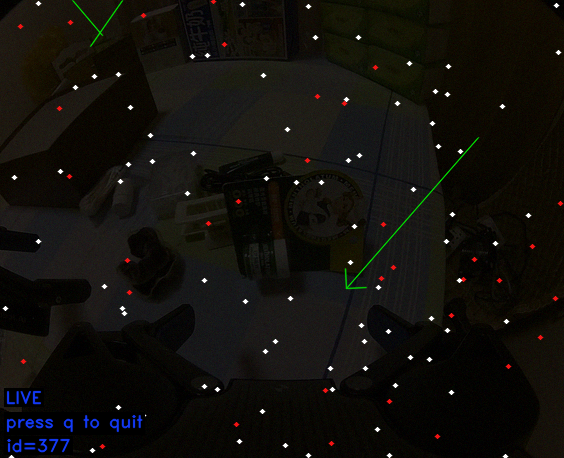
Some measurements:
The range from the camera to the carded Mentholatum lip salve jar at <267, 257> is 208 mm.
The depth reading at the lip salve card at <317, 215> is 218 mm.
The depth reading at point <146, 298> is 237 mm.
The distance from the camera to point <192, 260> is 260 mm.
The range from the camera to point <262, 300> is 235 mm.
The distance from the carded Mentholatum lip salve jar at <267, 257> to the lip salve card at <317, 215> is 54 mm.
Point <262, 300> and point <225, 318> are 38 mm apart.
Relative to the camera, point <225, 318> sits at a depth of 227 mm.
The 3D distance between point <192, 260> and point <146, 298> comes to 64 mm.
